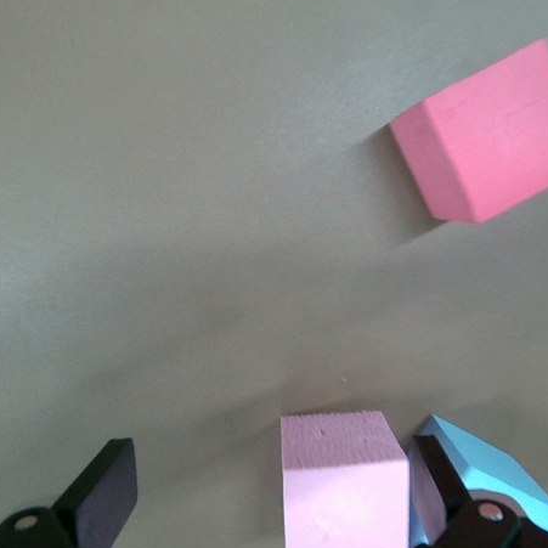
The picture puts the half-hidden light blue block at column 485, row 474 at a depth of 232mm.
Relative to the end effector, the red block at column 490, row 133 falls on the right.
To be level with the red block at column 490, row 133, the gripper must still advance 52mm.
To center on the half-hidden light blue block at column 485, row 474, the arm must translate right.
